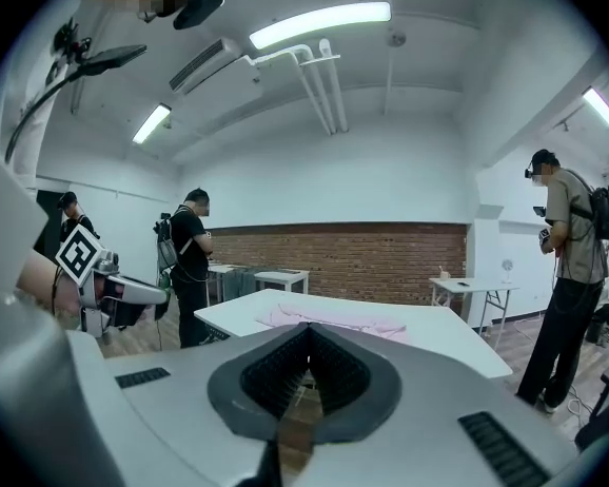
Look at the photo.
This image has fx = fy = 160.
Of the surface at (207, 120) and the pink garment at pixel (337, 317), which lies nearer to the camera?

the pink garment at pixel (337, 317)

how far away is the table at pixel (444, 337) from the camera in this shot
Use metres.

I'd estimate 0.398 m.

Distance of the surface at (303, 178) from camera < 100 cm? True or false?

false

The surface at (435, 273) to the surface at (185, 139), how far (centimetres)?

Just about 478.3 cm.

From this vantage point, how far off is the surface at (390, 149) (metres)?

Looks like 1.747 m.

